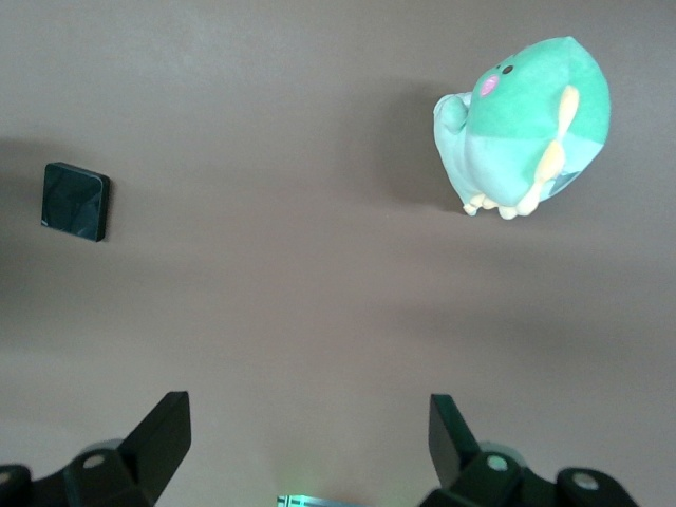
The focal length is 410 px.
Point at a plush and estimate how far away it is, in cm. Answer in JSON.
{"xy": [514, 137], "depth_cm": 30.6}
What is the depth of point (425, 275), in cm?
51.1
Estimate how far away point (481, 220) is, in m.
0.488
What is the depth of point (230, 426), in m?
0.591
